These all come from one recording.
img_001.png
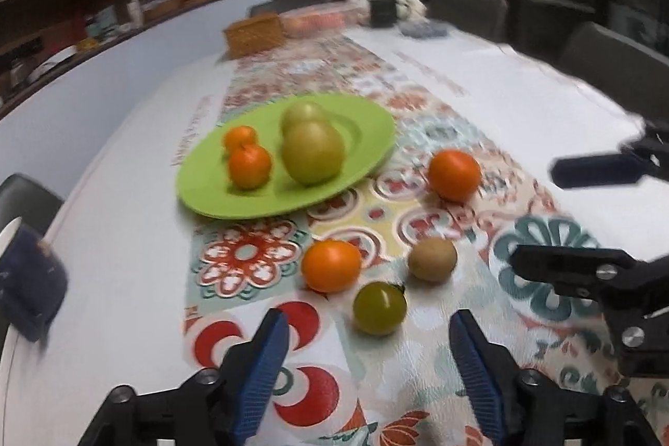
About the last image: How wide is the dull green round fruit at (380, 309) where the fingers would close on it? 3 centimetres
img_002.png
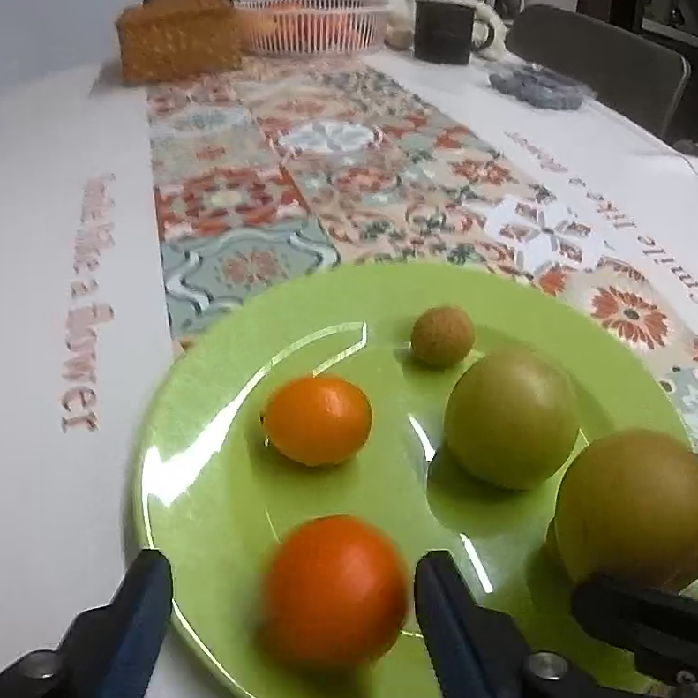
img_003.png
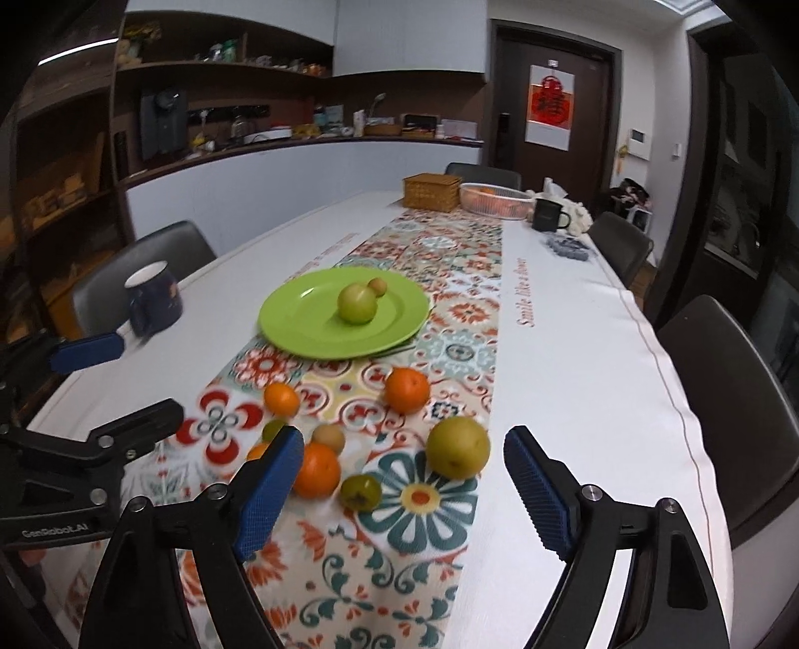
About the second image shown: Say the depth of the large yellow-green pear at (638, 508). Somewhere near 11 centimetres.
